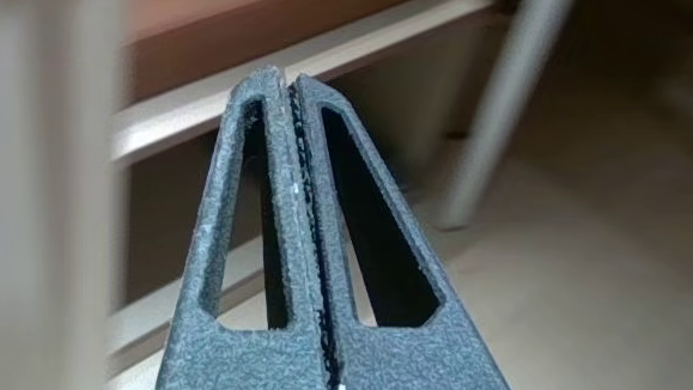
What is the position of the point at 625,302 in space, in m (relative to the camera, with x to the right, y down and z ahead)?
(0.433, 0.166, 1.344)

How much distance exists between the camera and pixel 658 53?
6.137ft

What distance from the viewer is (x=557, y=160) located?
1535 millimetres

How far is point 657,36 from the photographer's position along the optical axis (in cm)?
192.5

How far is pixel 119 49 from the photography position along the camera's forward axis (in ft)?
1.731

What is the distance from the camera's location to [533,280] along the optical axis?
132.6cm

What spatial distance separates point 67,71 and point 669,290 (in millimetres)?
1153

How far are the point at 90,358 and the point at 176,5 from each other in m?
0.362

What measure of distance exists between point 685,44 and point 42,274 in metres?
1.711

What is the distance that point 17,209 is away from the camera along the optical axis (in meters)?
0.545

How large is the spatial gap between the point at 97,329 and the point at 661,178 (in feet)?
3.890

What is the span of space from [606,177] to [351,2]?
78.0 centimetres

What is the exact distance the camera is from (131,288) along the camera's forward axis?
1.042 meters

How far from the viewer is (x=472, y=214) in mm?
1391

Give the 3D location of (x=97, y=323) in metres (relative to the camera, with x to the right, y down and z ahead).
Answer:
(-0.237, 0.123, 0.727)

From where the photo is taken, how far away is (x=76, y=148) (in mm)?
555

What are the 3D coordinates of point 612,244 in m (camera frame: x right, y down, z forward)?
(0.441, 0.080, 1.423)

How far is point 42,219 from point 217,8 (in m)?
0.306
